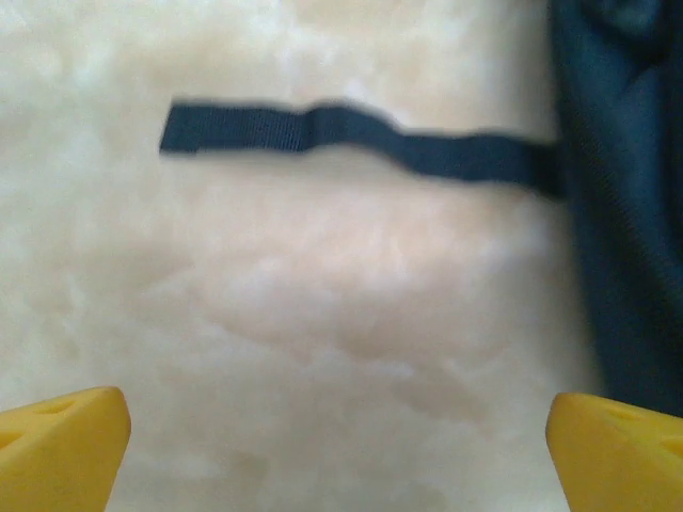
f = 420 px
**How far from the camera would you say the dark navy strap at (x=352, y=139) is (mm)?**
161 mm

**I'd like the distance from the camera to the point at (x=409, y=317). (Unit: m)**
0.143 m

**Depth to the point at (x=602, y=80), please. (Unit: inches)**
5.4 in

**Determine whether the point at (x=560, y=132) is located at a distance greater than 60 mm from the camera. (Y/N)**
Y

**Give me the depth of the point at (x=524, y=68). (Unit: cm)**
17.9 cm

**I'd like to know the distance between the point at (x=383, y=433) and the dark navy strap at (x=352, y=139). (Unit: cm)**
10.5 cm

